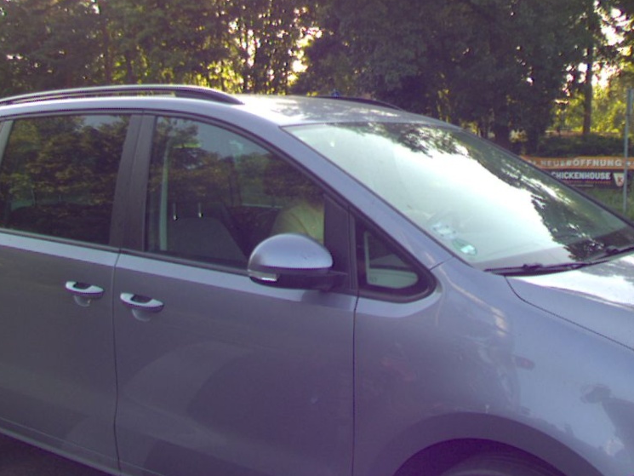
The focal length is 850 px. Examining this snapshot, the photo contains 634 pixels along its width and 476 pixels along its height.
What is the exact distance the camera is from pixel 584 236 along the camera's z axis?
125 inches

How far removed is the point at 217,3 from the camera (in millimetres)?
53116

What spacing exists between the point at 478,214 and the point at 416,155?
389 mm

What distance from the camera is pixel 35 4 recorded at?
59.1m

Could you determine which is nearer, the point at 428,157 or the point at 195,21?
the point at 428,157

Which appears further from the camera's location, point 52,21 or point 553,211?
point 52,21

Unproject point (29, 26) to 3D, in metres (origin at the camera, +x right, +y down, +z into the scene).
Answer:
(-19.95, -14.25, 57.65)

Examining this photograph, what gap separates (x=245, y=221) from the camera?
4.01 meters

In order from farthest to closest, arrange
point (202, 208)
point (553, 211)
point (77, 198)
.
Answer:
point (202, 208) → point (553, 211) → point (77, 198)

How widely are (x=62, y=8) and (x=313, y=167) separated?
56314 mm

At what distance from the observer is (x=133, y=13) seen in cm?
5094

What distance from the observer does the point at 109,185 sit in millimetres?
3487

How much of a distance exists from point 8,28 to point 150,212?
65.3m

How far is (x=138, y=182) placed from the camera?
12.0ft

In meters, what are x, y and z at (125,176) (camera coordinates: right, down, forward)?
(-0.81, -0.25, 3.60)

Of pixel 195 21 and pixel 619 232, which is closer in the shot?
pixel 619 232

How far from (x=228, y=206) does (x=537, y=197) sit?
5.01 feet

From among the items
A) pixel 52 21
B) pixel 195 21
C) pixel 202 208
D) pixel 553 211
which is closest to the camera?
pixel 553 211

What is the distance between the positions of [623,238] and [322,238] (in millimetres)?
1544

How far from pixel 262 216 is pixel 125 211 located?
2.32 feet

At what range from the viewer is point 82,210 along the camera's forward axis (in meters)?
3.35

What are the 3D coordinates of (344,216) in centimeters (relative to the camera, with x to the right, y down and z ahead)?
(15, -11, 445)

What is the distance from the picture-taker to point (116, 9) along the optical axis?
51279mm
